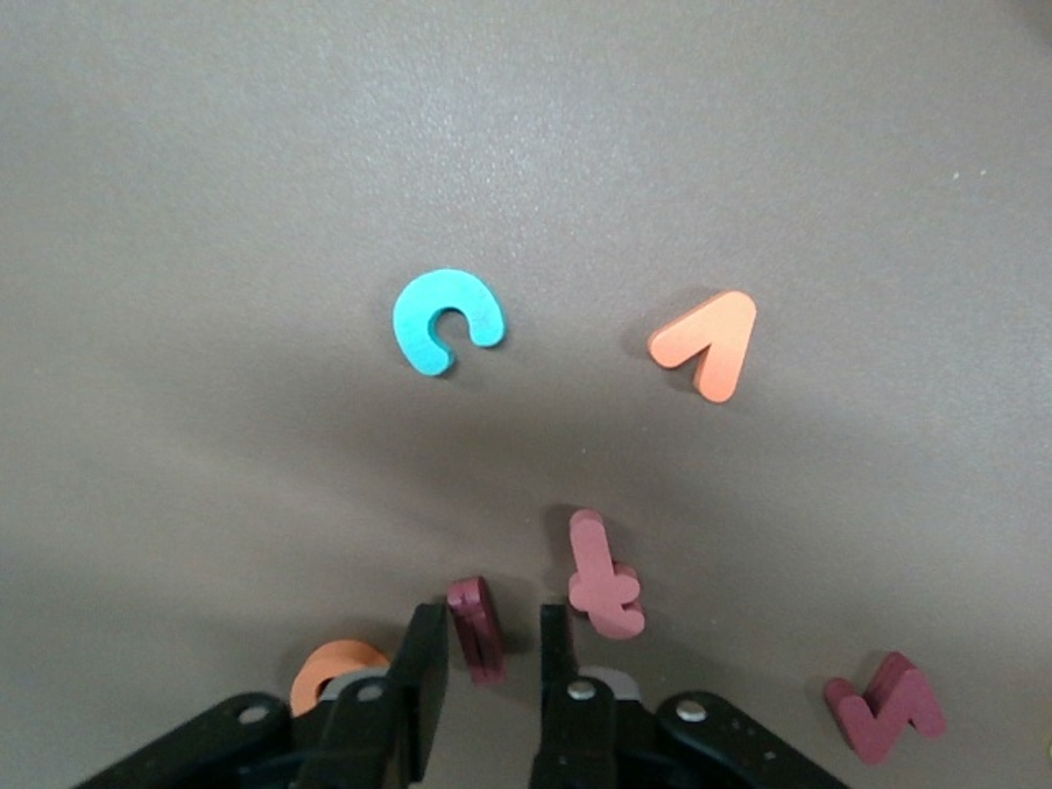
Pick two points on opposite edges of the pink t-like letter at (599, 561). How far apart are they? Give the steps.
Physical span ≈ 3.3 cm
Endpoints: (592, 511), (611, 638)
Apparent span = sqrt((611 - 592)^2 + (638 - 511)^2) = 128 px
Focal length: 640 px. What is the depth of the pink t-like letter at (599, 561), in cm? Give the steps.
Depth = focal length * physical span / apparent span = 640 * 3.3 / 128 = 16.5 cm
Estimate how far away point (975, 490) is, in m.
0.161
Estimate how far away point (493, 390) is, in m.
0.155
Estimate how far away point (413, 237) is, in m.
0.148
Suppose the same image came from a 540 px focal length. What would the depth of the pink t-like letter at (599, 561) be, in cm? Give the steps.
Depth = focal length * physical span / apparent span = 540 * 3.3 / 128 = 13.9 cm
